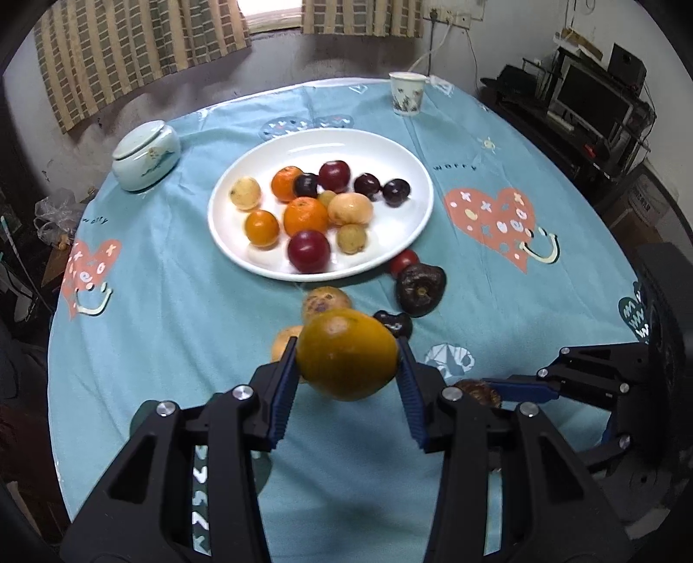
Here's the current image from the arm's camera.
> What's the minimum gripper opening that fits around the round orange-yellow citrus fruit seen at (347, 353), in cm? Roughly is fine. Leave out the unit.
4
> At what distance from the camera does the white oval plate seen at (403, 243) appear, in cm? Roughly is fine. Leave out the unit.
23
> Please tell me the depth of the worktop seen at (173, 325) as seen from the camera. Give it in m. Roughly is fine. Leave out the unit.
0.22
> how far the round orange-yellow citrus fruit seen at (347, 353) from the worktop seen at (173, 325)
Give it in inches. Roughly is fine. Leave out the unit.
8
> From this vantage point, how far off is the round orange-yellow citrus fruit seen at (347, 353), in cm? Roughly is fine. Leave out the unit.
9
